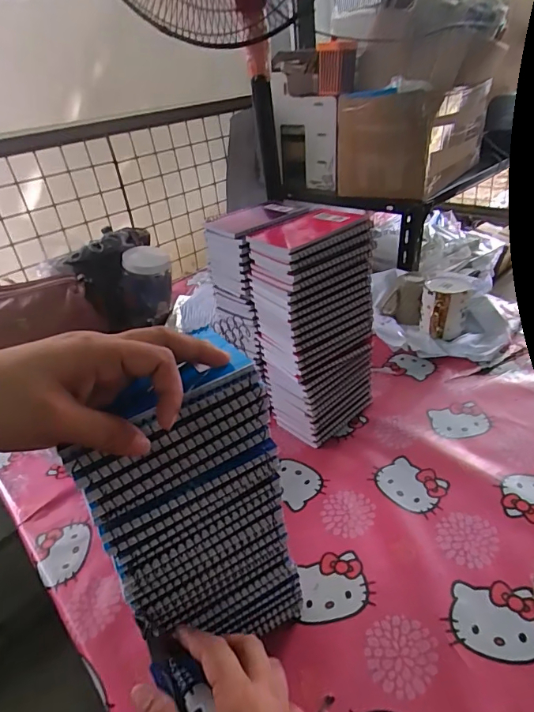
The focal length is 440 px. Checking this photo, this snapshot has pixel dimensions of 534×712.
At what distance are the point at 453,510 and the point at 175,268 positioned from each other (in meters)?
0.900

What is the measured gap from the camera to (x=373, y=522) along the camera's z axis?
51.2cm

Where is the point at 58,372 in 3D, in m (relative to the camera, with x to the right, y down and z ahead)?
(-0.110, 0.009, 0.233)

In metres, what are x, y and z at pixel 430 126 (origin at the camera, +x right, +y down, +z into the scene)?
(0.332, -0.467, 0.898)

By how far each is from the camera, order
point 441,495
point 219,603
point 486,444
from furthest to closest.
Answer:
point 486,444
point 441,495
point 219,603

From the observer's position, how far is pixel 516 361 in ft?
2.388

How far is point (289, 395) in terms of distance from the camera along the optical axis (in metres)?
0.605

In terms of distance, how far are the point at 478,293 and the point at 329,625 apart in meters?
0.637

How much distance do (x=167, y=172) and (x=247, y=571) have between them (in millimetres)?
1004

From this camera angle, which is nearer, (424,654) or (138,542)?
(138,542)

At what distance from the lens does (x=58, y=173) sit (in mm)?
927

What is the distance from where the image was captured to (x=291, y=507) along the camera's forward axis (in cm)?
53.9

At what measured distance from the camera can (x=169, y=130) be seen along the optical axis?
108.3 cm

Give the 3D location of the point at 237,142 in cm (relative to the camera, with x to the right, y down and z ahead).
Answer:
(-7.8, -56.6, 116.9)

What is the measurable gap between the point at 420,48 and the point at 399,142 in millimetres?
186

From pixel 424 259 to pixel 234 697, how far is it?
1.143m

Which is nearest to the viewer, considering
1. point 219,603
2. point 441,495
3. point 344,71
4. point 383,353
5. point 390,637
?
point 219,603

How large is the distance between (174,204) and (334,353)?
2.484 ft

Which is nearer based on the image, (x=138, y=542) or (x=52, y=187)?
(x=138, y=542)

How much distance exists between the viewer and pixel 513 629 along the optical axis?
1.322ft

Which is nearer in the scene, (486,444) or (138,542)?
(138,542)

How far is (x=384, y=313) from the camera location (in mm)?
883

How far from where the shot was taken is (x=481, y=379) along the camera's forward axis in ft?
2.298
